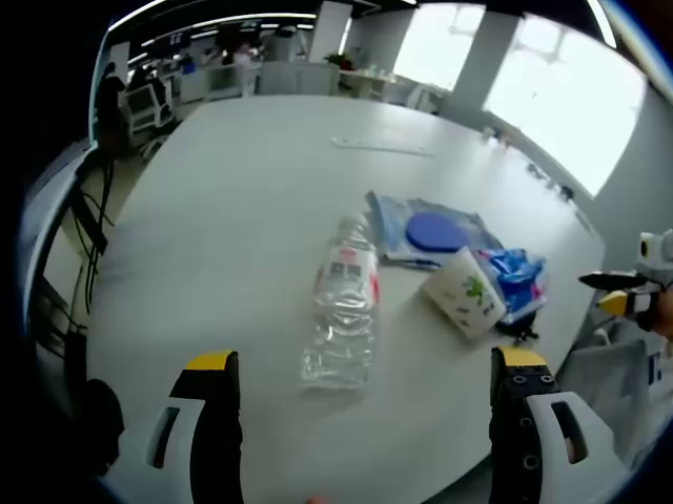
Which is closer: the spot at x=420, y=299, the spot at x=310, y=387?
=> The spot at x=310, y=387
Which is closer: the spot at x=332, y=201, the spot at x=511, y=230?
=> The spot at x=332, y=201
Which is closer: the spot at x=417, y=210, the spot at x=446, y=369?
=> The spot at x=446, y=369
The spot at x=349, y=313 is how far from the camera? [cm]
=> Roughly 16.5 cm
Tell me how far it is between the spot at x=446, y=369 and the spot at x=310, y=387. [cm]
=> Roughly 13.4 cm
